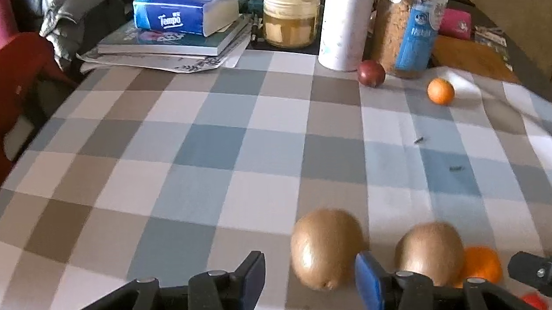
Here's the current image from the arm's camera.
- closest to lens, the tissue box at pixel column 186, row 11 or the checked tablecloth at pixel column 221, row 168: checked tablecloth
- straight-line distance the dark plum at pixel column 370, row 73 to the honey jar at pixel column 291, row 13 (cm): 15.3
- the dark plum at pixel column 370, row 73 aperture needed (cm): 3.7
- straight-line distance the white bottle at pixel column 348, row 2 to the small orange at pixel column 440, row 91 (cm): 16.8
